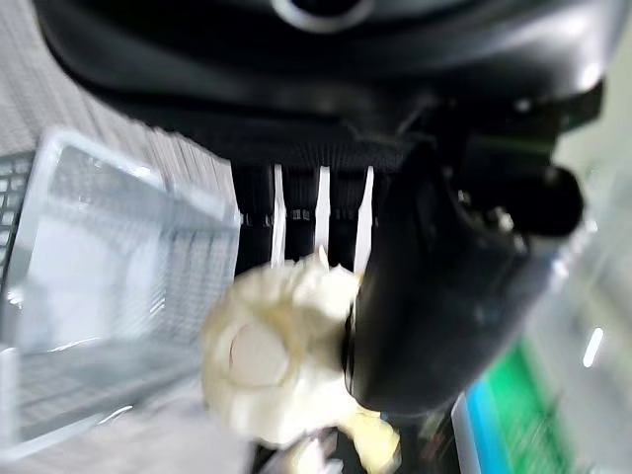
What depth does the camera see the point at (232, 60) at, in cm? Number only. 4.9
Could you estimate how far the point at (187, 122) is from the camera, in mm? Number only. 63
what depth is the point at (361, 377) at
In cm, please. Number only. 7.9
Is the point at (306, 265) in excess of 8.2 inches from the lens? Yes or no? No
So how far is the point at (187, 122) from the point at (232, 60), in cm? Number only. 2.0
